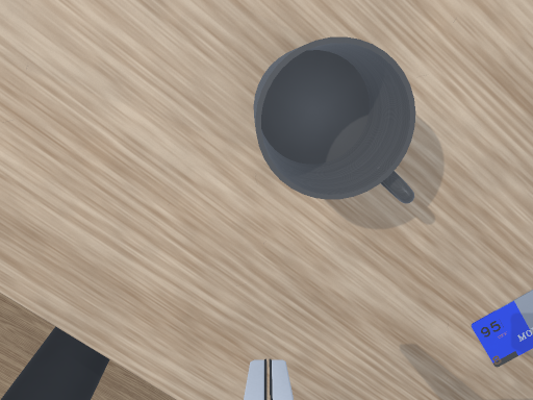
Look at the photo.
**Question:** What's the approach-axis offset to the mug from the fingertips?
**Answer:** approximately 19.2 cm

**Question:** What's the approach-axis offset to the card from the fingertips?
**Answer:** approximately 20.4 cm

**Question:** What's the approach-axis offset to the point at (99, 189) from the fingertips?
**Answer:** approximately 19.1 cm

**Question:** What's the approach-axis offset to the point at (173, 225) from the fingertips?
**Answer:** approximately 19.3 cm

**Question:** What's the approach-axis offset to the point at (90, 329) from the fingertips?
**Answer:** approximately 19.2 cm

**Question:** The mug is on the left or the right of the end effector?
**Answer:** right

